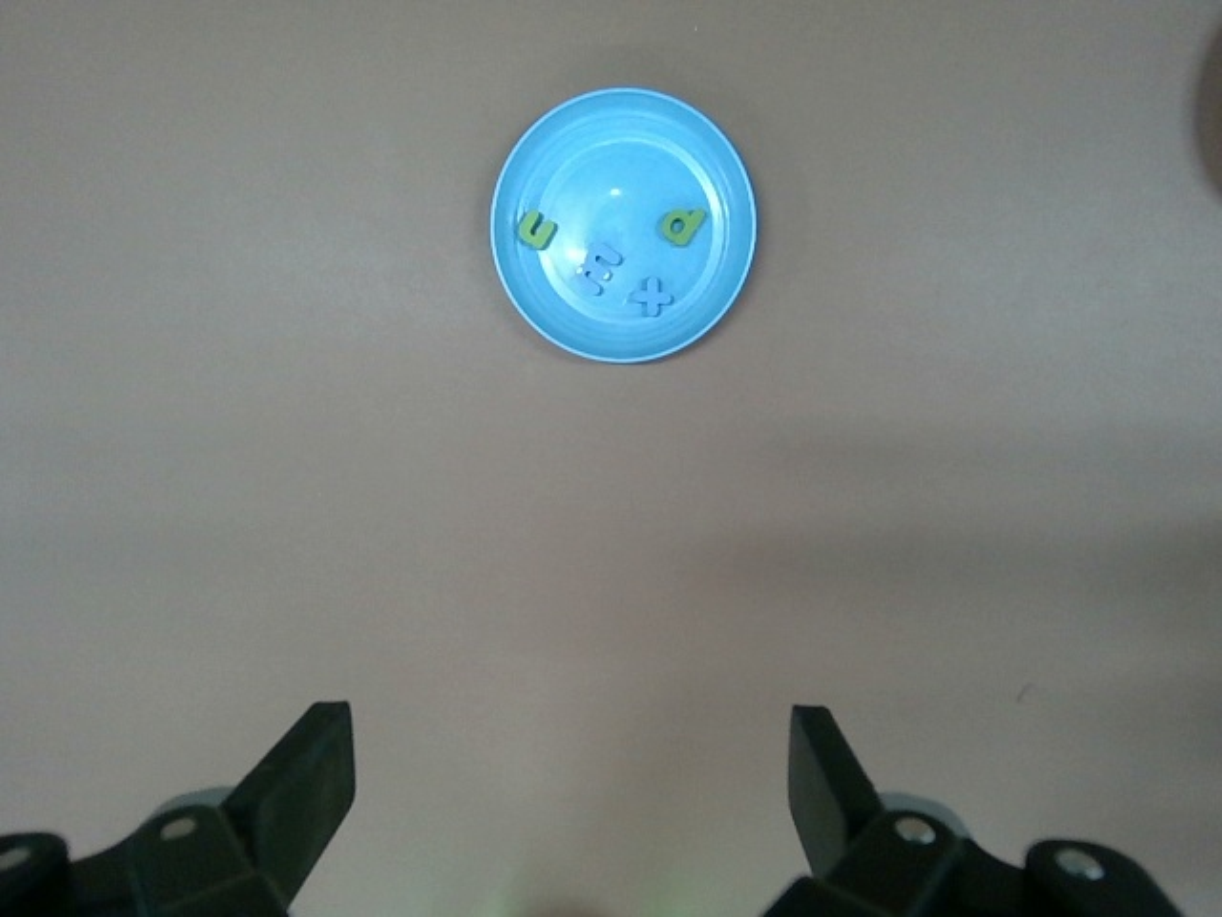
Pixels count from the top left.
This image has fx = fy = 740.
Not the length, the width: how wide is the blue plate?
about 19.8 centimeters
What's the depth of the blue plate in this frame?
about 56.8 centimeters
